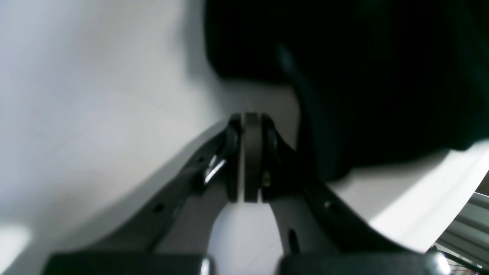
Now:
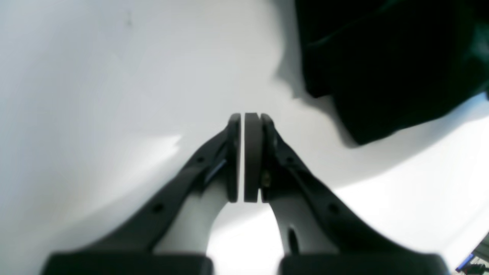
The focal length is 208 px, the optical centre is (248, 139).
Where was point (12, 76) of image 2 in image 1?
out of view
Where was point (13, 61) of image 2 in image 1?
out of view
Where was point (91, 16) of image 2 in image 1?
out of view
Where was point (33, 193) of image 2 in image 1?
out of view
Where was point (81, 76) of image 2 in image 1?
out of view
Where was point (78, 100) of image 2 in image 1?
out of view
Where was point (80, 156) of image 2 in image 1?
out of view
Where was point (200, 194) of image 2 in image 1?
on the gripper
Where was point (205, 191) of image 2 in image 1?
on the gripper
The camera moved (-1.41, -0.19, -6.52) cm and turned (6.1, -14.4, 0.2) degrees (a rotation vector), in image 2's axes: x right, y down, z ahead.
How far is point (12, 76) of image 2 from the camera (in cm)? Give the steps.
In image 1: out of view, so can't triangulate
Depth ~ 17.1 cm
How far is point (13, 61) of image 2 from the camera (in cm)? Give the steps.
In image 1: out of view, so can't triangulate
Depth ~ 17.0 cm
